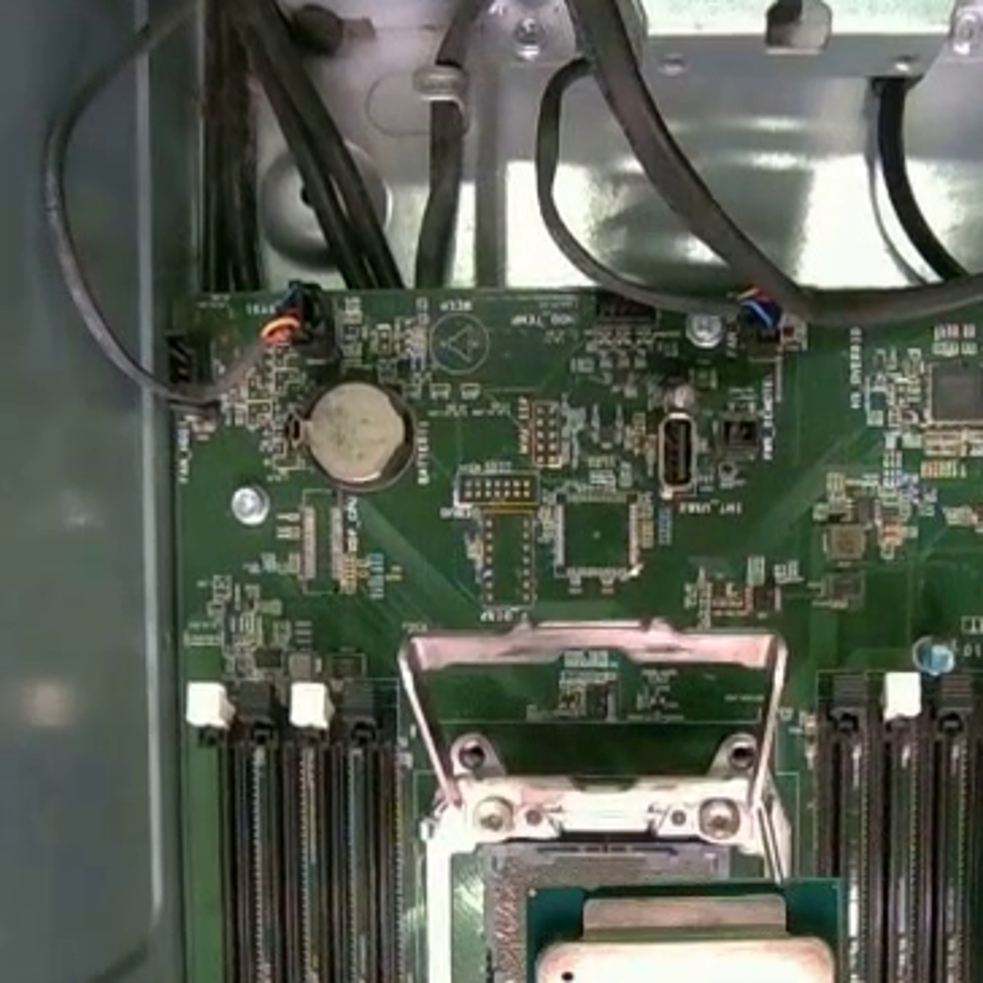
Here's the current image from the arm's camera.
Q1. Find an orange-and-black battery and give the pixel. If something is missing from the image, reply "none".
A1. none

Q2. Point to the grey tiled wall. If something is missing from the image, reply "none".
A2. none

